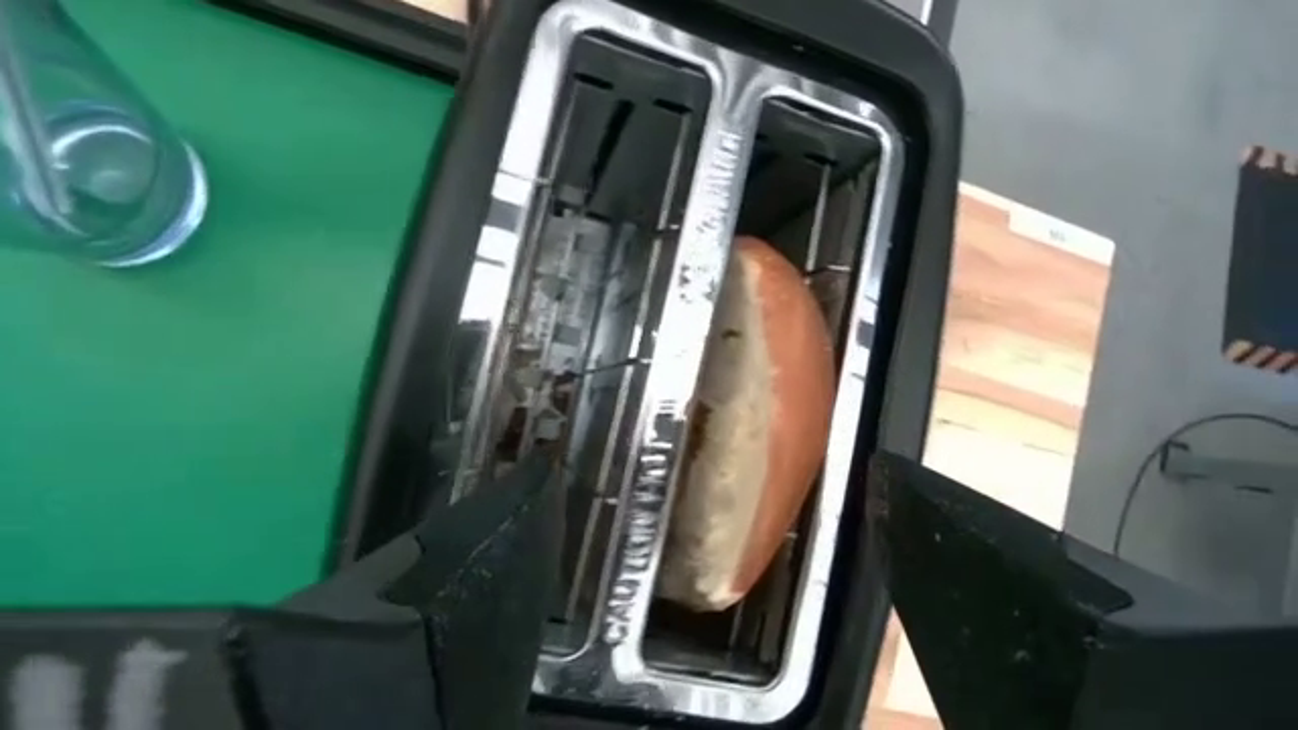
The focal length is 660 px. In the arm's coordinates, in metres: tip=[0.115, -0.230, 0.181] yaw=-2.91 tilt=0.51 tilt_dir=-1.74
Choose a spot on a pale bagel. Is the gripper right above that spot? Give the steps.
Pale bagel: pixel (765, 414)
Spot straight below the gripper: (671, 468)
Error right in the picture ≈ 0.022 m
Error up in the picture ≈ 0.012 m
Picture right, in the arm's axes = (cos(yaw), sin(yaw)) = (cos(-2.91), sin(-2.91)) = (-0.973, -0.230)
Picture up, in the arm's axes = (-sin(yaw), cos(yaw)) = (0.230, -0.973)
Move = error right * picture right + error up * picture up = 0.022 * (-0.973, -0.230) + 0.012 * (0.230, -0.973) = (-0.019, -0.017) m
New position = tip + move = (0.115, -0.230) + (-0.019, -0.017) = (0.096, -0.247) m
Length of the move = sqrt((-0.019)^2 + (-0.017)^2) = 0.025 m
Lined up (within 0.02 m)? 0.025 >= 0.02, so no
